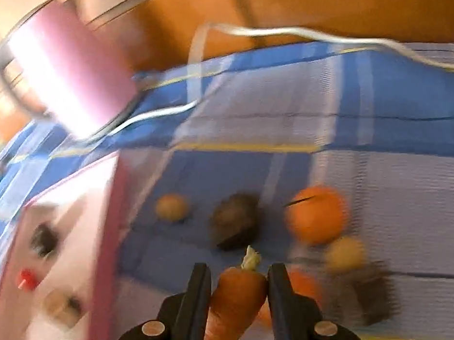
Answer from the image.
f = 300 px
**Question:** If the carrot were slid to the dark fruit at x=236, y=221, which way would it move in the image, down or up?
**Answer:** up

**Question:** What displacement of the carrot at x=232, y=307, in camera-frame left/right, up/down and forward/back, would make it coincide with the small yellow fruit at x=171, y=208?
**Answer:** 0.055 m to the left, 0.029 m up and 0.148 m forward

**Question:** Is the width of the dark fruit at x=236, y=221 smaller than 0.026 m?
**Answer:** no

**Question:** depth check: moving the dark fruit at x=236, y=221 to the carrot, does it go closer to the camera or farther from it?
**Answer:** closer

